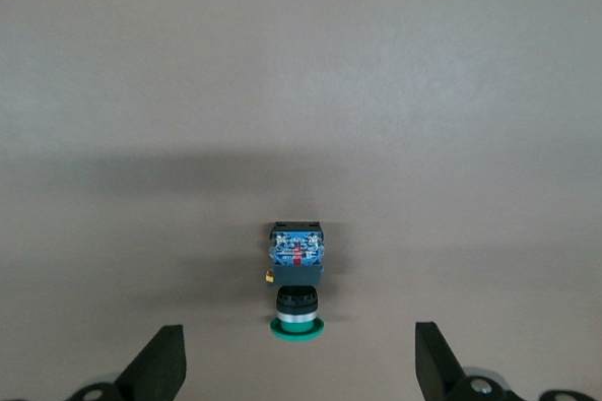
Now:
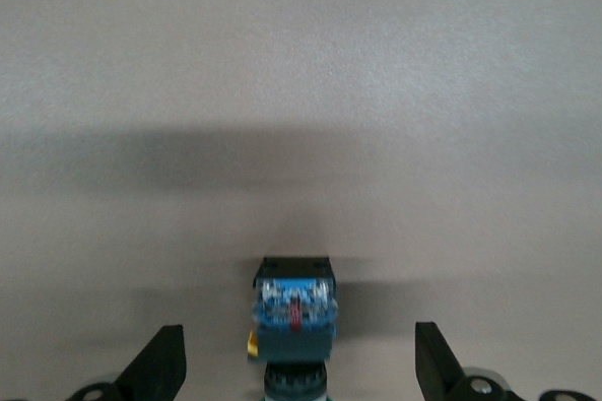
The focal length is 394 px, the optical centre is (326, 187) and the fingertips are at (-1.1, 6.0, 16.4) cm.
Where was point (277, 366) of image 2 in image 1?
[285, 289]
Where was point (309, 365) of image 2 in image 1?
[306, 288]
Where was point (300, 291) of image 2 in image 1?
[301, 239]
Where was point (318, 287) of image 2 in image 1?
[312, 237]
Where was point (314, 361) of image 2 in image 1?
[309, 286]
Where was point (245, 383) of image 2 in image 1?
[260, 311]
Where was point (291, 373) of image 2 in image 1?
[295, 294]
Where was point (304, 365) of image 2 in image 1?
[302, 288]
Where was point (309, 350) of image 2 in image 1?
[306, 278]
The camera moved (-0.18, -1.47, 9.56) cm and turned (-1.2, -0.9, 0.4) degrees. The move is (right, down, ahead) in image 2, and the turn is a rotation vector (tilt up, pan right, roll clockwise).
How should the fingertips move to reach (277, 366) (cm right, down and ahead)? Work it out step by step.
Same point in image 1: (285, 289)
Lens distortion: small
Without the rotation = (285, 289) rotated by (1.2, 0.9, -0.4) degrees = (292, 280)
Parallax in y = 280 − 366 = -86 px
Pixels from centre = 280 − 187 = 93 px
Depth = (focal length × move down − pixels from centre × move ahead) / parallax = (394 × (-1.47) − 93 × 9.56) / (-86) = (-579.18 − 889.08) / (-86) = -1468.26 / (-86) = 17.1 cm
Right of the camera = (x − centre x) × depth / focal length = (277 − 326) × 17.1 / 394 = -2.1 cm
Down from the camera = (y − centre y) × depth / focal length = (366 − 187) × 17.1 / 394 = 7.8 cm
Offset = (right, down, depth) − fingertips = (-2.1, 7.8, 17.1) − (-1.1, 6.0, 16.4) = (-1.0, 1.8, 0.7) cm
Between the fingers? no
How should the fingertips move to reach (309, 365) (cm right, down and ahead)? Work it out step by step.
Same point in image 1: (306, 288)
Lens distortion: small
Without the rotation = (306, 288) rotated by (1.2, 0.9, -0.4) degrees = (313, 279)
Parallax in y = 279 − 365 = -86 px
Pixels from centre = 279 − 187 = 92 px
Depth = (focal length × move down − pixels from centre × move ahead) / parallax = (394 × (-1.47) − 92 × 9.56) / (-86) = (-579.18 − 879.52) / (-86) = -1458.7 / (-86) = 17.0 cm
Right of the camera = (x − centre x) × depth / focal length = (309 − 326) × 17.0 / 394 = -0.7 cm
Down from the camera = (y − centre y) × depth / focal length = (365 − 187) × 17.0 / 394 = 7.7 cm
Offset = (right, down, depth) − fingertips = (-0.7, 7.7, 17.0) − (-1.1, 6.0, 16.4) = (0.4, 1.7, 0.6) cm
Between the fingers? no
